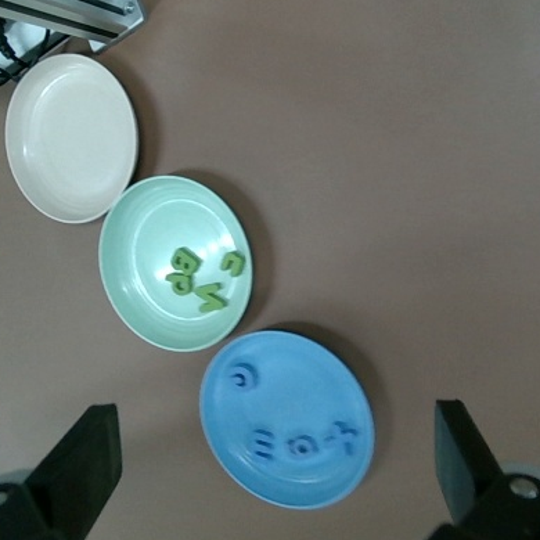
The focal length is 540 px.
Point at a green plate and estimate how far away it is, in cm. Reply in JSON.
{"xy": [175, 249], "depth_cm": 61.4}
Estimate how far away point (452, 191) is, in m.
0.507
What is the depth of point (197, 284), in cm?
60.9
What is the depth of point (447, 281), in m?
0.518
